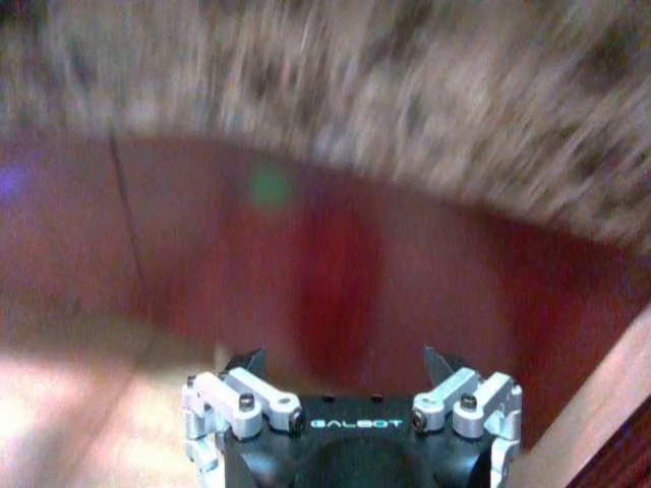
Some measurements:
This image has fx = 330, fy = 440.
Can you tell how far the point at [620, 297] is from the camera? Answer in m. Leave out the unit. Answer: 0.434
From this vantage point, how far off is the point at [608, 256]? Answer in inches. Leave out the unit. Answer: 16.2
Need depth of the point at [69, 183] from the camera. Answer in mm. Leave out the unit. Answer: 550
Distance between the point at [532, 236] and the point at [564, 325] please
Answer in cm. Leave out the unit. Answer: 14.2
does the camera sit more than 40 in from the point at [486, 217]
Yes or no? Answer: No.
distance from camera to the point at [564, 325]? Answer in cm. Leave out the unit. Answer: 44.9
